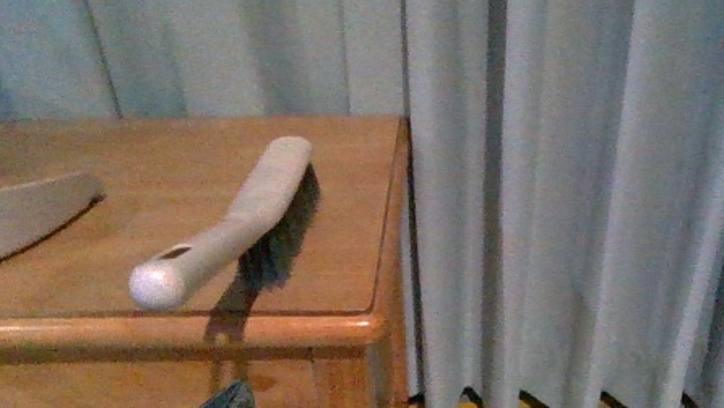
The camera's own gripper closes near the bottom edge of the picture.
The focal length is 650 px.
the brush @ (x=260, y=230) offset from gripper (L/R): Left by 5 inches
the brush @ (x=260, y=230) axial distance ahead of gripper: 11 inches
